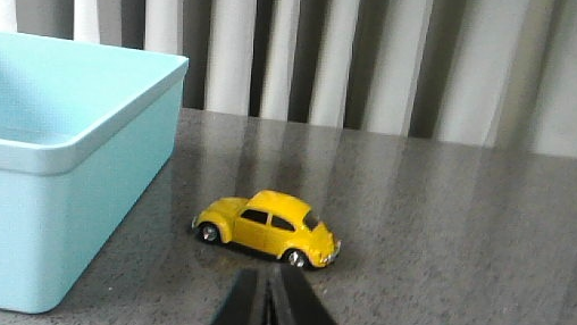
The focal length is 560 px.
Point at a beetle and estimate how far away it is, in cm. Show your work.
Pixel: (268, 228)
Edges: (206, 207), (340, 243)
Span in the image = sqrt((340 - 206)^2 + (243 - 207)^2) = 139 px
Real span: about 10.7 cm
Depth = focal length * real span / span in the image = 560 * 10.7 / 139 = 43.1 cm
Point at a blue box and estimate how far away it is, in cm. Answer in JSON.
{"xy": [26, 157], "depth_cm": 27.3}
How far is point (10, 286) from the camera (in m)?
0.307
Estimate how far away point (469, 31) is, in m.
0.742
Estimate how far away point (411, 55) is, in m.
0.757
